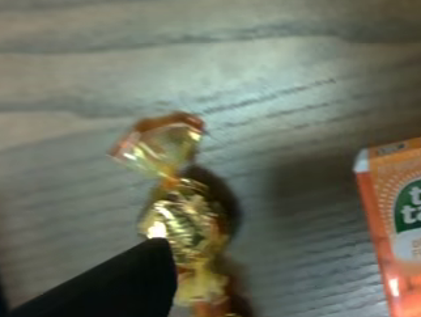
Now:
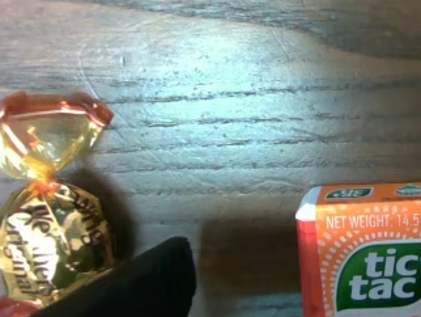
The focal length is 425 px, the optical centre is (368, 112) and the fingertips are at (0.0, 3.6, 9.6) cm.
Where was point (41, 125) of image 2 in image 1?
[161, 138]
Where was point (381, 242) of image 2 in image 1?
[419, 178]
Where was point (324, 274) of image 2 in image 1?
[382, 208]
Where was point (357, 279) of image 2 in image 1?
[407, 208]
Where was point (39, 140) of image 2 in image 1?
[163, 149]
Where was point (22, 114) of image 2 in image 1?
[148, 133]
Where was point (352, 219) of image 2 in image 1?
[395, 165]
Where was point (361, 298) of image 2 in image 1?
[412, 221]
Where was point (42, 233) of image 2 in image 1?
[179, 212]
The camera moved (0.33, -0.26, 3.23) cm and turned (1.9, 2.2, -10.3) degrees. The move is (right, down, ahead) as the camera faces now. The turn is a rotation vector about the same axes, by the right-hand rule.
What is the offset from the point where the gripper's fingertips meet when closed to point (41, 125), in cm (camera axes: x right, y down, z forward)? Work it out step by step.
Match in image 1: (161, 138)
Lens distortion: small
Without the rotation = (161, 138) rotated by (-1.9, -2.2, 10.3) degrees = (138, 113)
Parallax in x = 138 - 41 = 97 px
Pixels from centre = 138 - 368 = -230 px
Depth = (focal length · move right - pixels from centre · move ahead) / parallax = (425 · 0.33 - (-230) · 3.23) / 97 = (140.25 - (-742.9)) / 97 = 883.15 / 97 = 9.1 cm
Right of the camera = (x - centre x) · depth / focal length = (41 - 368) · 9.1 / 425 = -7.0 cm
Down from the camera = (y - centre y) · depth / focal length = (125 - 112) · 9.1 / 425 = 0.3 cm
Offset = (right, down, depth) - fingertips = (-7.0, 0.3, 9.1) - (0.0, 3.6, 9.6) = (-7.0, -3.3, -0.5) cm
If I closed now, would that point be between the fingertips? no
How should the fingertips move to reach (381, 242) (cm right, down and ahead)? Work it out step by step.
Match in image 1: (419, 178)
Lens distortion: small
Without the rotation = (419, 178) rotated by (-1.9, -2.2, 10.3) degrees = (389, 199)
Parallax in y = 199 - 242 = -43 px
Pixels from centre = 199 - 112 = 87 px
Depth = (focal length · move down - pixels from centre · move ahead) / parallax = (425 · (-0.26) - 87 · 3.23) / (-43) = (-110.5 - 281.01) / (-43) = -391.51 / (-43) = 9.1 cm
Right of the camera = (x - centre x) · depth / focal length = (381 - 368) · 9.1 / 425 = 0.3 cm
Down from the camera = (y - centre y) · depth / focal length = (242 - 112) · 9.1 / 425 = 2.8 cm
Offset = (right, down, depth) - fingertips = (0.3, 2.8, 9.1) - (0.0, 3.6, 9.6) = (0.3, -0.8, -0.5) cm
If I closed now, would that point be between the fingertips? yes
